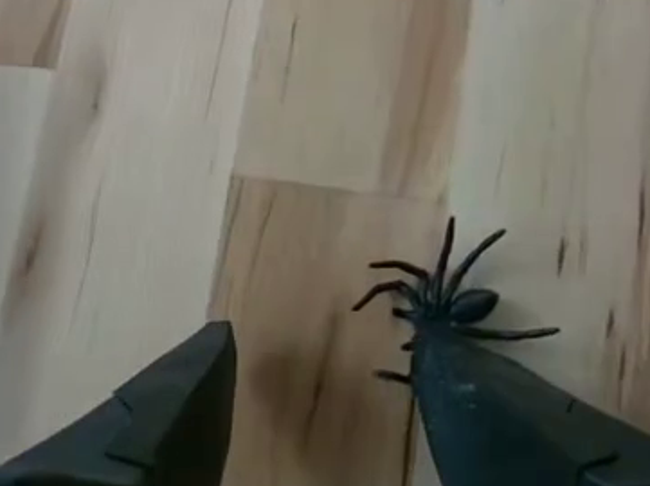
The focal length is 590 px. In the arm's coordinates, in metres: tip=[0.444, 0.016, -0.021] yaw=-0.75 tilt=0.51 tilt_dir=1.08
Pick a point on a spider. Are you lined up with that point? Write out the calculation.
Spider: at (443, 305)
Where the gripper would land: (334, 353)
Gap right in the image ~ 0.018 m
Gap up in the image ~ 0.007 m
Image right, in the arm's axes = (cos(yaw), sin(yaw)) = (cos(-0.75), sin(-0.75)) = (0.732, -0.682)
Image up, in the arm's axes = (-sin(yaw), cos(yaw)) = (0.682, 0.732)
Move = gap right * image right + gap up * image up = 0.018 * (0.732, -0.682) + 0.007 * (0.682, 0.732) = (0.018, -0.007) m
New position = tip + move = (0.444, 0.016) + (0.018, -0.007) = (0.462, 0.009) m
Length of the move = sqrt(0.018**2 + (-0.007)**2) = 0.019 m
Lined up (within 0.02 m)? 0.019 < 0.02, so yes
